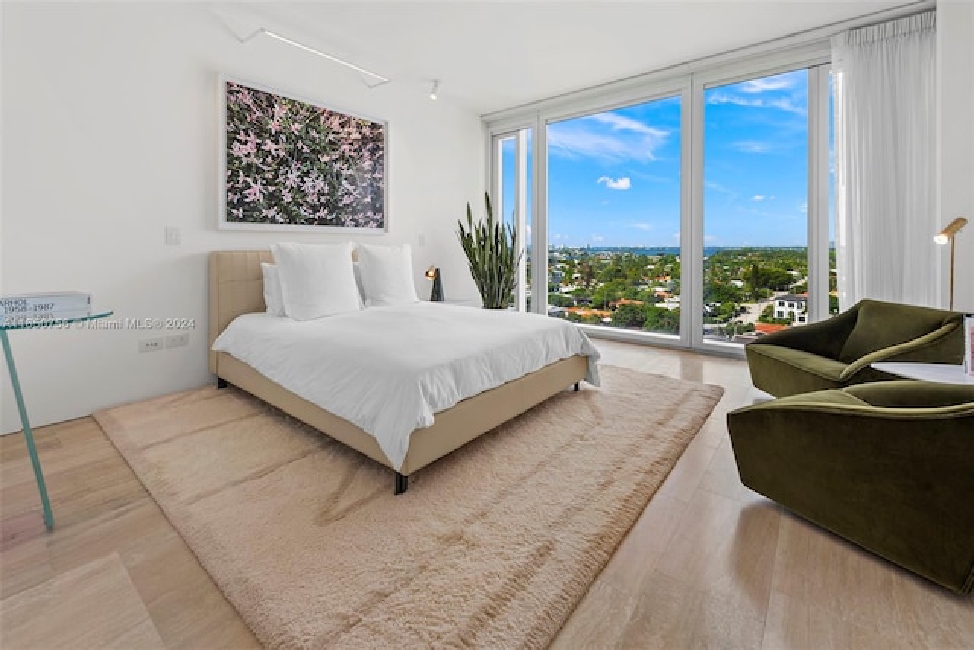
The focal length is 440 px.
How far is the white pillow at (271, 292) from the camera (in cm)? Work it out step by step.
Endpoints: (267, 262), (275, 316)
Actual size ≈ 38.8 cm
Size in pixels = √((275 - 267)² + (316 - 262)²) = 55 px
Distance = focal length × actual size / size in pixels = 440 × 38.8 / 55 = 310.4 cm
